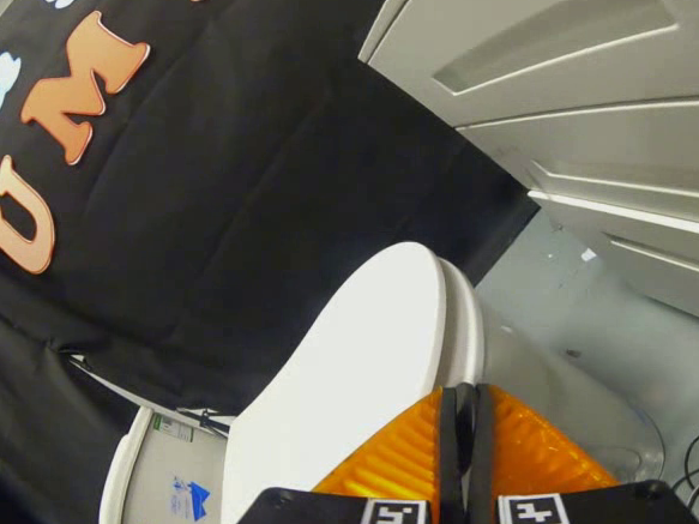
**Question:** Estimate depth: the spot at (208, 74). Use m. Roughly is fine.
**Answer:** 0.77 metres

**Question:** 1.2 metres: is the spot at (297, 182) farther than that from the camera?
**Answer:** No

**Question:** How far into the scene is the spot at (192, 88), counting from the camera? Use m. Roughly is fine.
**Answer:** 0.78 metres

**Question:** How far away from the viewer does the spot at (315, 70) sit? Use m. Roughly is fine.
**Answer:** 0.80 metres

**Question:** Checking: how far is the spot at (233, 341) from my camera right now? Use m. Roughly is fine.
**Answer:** 1.08 metres

